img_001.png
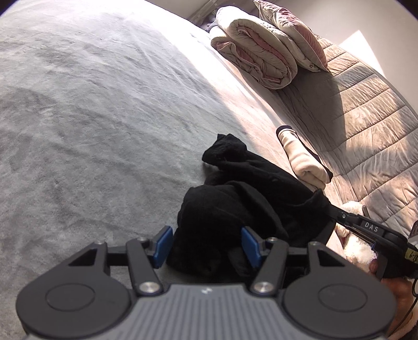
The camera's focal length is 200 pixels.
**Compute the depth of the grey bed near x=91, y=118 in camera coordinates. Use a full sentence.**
Along the camera's viewing axis, the grey bed near x=91, y=118 is 6.6 in out.

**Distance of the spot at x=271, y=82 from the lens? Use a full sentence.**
Relative to the camera, the spot at x=271, y=82 sits at a depth of 37.0 in.

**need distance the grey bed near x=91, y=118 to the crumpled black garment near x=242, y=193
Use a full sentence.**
The grey bed near x=91, y=118 and the crumpled black garment near x=242, y=193 are 6.7 in apart.

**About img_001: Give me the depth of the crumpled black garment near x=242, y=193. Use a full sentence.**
The distance from the camera to the crumpled black garment near x=242, y=193 is 6.9 in.

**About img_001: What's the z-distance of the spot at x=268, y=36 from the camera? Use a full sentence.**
The camera's distance to the spot at x=268, y=36 comes out to 29.2 in.

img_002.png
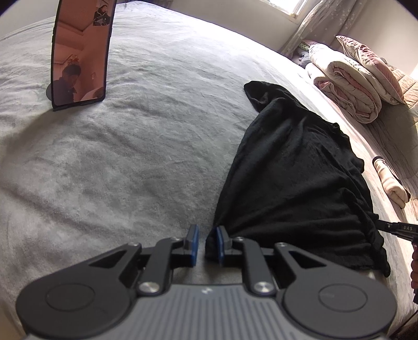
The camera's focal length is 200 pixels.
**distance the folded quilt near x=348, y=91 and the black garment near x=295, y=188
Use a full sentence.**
The distance from the folded quilt near x=348, y=91 to the black garment near x=295, y=188 is 43.8 in.

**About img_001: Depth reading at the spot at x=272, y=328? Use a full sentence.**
The z-distance from the camera to the spot at x=272, y=328 is 1.6 in.

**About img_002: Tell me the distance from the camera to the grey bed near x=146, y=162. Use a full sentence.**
The distance from the camera to the grey bed near x=146, y=162 is 7.1 in.

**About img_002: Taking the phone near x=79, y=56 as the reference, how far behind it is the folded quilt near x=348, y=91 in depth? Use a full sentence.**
Seen from the camera, the folded quilt near x=348, y=91 lies further off than the phone near x=79, y=56 by about 27.2 in.

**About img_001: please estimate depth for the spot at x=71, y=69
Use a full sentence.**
The spot at x=71, y=69 lies at roughly 6.9 in from the camera.

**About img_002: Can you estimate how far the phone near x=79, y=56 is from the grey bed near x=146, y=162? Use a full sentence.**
The real-world distance between the grey bed near x=146, y=162 and the phone near x=79, y=56 is approximately 6.4 in.

